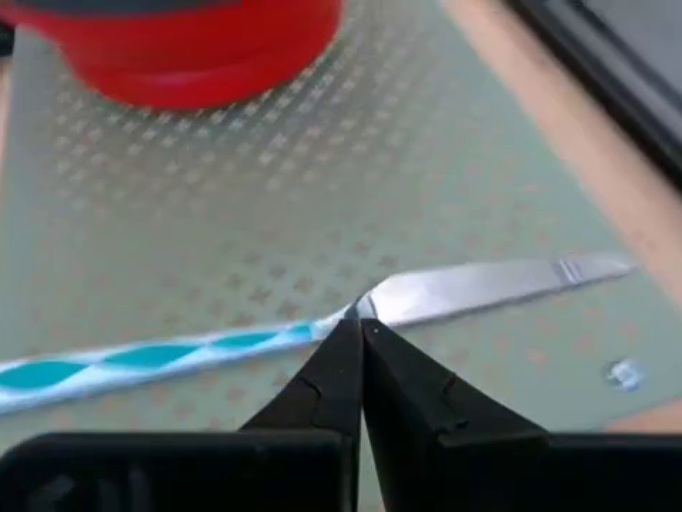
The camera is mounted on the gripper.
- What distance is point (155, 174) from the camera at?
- 18.8 cm
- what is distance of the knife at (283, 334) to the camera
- 14.9 cm
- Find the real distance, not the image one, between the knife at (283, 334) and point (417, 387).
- 8.4 cm
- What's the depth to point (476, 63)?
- 22.0 cm
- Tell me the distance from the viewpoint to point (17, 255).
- 16.7 cm
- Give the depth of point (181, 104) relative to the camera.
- 19.0 cm
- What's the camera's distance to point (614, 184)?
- 37.6 cm
